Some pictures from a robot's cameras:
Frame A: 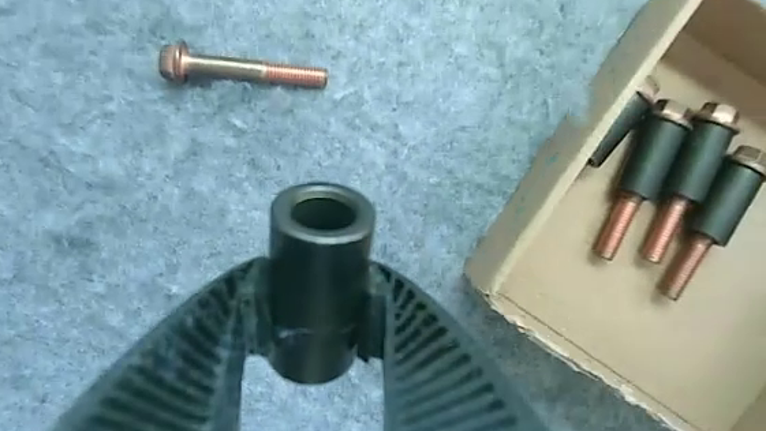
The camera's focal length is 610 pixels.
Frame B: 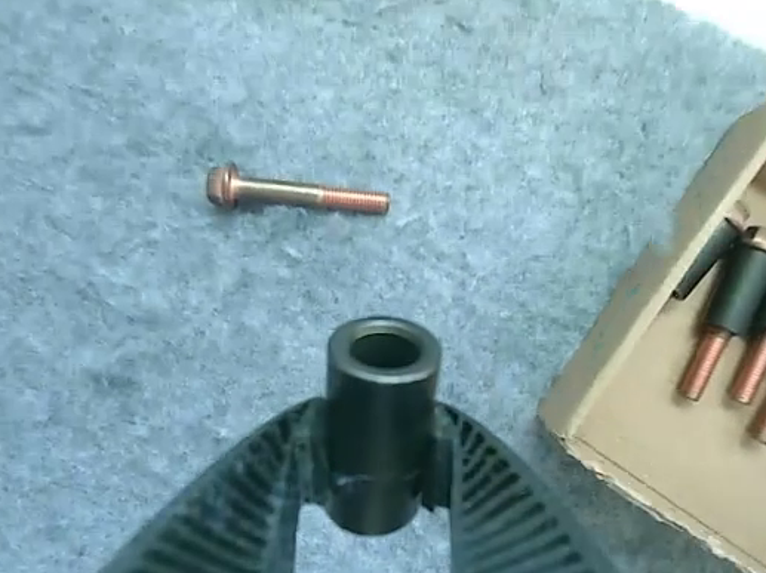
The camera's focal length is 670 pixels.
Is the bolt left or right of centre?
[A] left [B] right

[A] left

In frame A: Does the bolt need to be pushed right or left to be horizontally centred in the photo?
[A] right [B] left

[A] right

